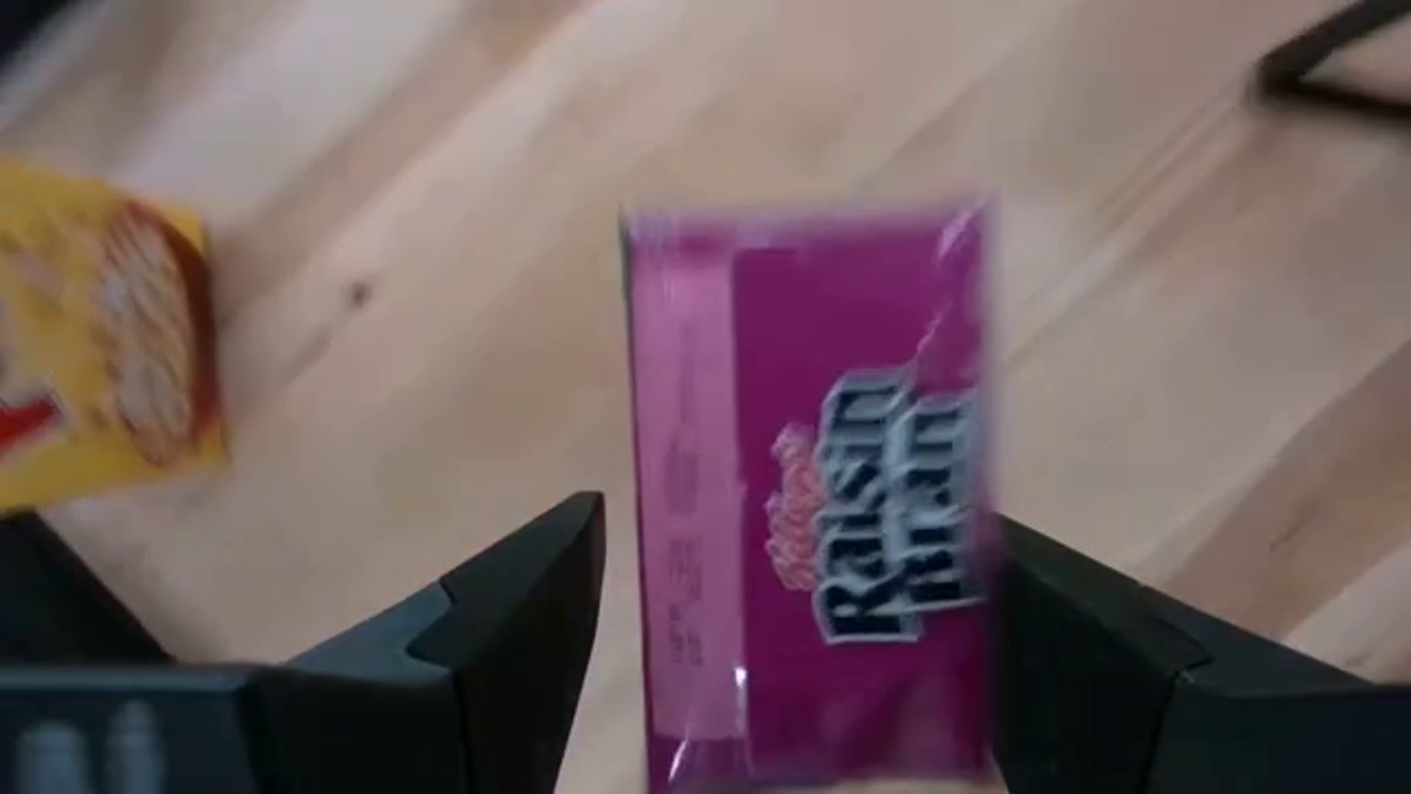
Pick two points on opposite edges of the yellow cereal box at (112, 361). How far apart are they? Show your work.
True size ~ 7.2 cm
Opposite edges: (112, 190), (112, 484)
Size in the image = 484 - 190 = 294 px
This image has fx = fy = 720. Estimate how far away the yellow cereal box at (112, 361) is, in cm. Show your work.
Depth = focal length * true size / size in the image = 720 * 7.2 / 294 = 17.6 cm
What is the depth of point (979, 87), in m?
0.20
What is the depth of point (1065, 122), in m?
0.20
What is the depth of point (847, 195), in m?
0.20
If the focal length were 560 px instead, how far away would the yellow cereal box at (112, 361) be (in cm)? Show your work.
Depth = focal length * true size / size in the image = 560 * 7.2 / 294 = 13.7 cm
